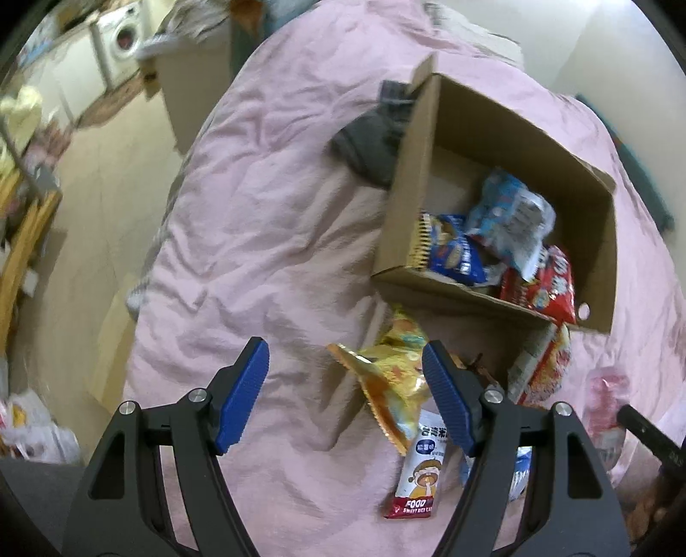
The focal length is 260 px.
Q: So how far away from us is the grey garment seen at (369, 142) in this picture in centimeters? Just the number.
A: 28.4
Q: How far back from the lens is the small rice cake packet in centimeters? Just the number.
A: 16.2
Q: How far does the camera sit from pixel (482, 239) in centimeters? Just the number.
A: 23.9
